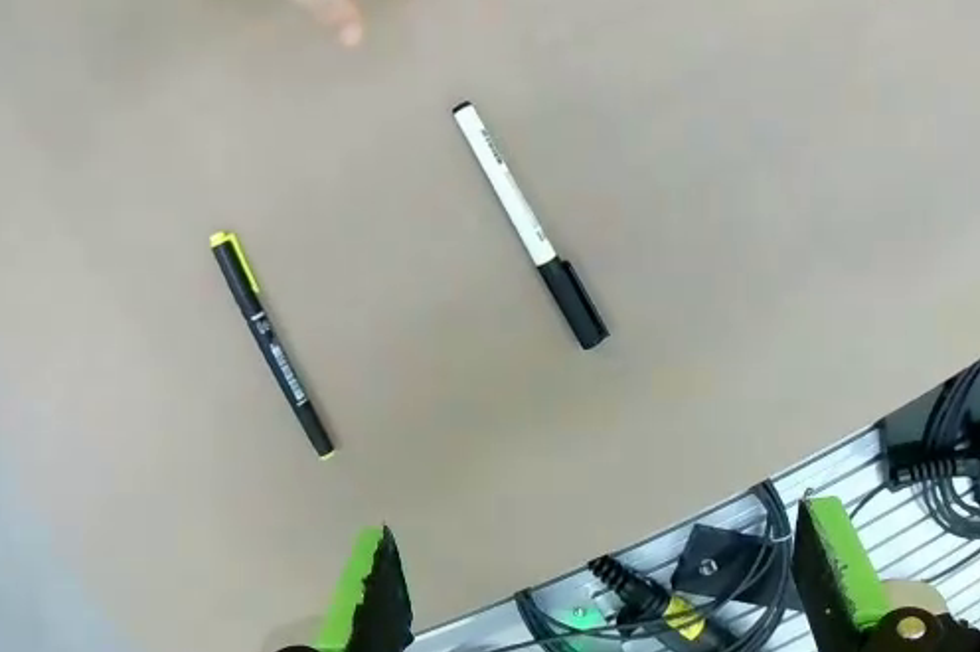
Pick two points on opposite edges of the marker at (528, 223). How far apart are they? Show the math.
True size ≈ 13.6 cm
Edges: (461, 103), (596, 342)
Size in pixels = √((596 − 461)² + (342 − 103)²) = 274 px
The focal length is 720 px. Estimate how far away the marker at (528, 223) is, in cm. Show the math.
Distance from the camera = focal length × true size ÷ size in pixels = 720 × 13.6 ÷ 274 = 35.7 cm
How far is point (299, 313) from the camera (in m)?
0.360
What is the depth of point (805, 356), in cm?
38.0
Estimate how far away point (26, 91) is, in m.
0.320
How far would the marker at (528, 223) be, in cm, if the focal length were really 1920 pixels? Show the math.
Distance from the camera = focal length × true size ÷ size in pixels = 1920 × 13.6 ÷ 274 = 95.3 cm
